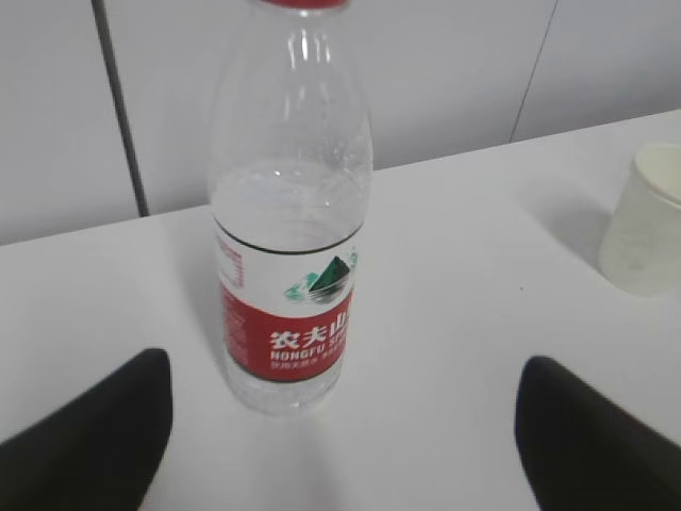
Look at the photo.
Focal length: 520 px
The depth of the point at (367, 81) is 45.9 centimeters.
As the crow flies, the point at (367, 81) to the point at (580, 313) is 25.5 centimeters.
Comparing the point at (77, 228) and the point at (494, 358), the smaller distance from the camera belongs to the point at (494, 358).
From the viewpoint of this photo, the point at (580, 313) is 36.3 centimeters away.
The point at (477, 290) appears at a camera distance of 37.4 centimeters.
